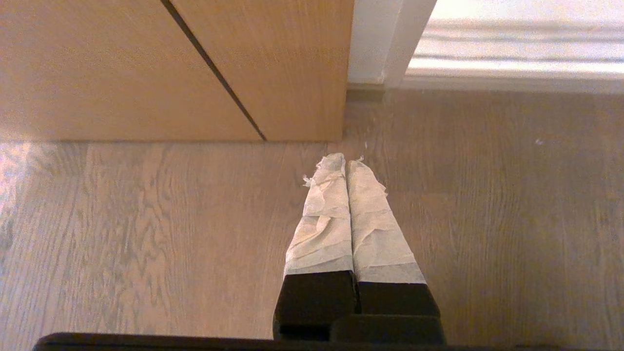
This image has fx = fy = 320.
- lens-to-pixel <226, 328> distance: 24.9 inches
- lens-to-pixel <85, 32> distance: 12.1 inches
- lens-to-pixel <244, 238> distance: 26.0 inches
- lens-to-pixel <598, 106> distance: 26.2 inches
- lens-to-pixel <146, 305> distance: 25.6 inches
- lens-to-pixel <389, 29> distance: 19.2 inches
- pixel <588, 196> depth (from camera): 25.1 inches
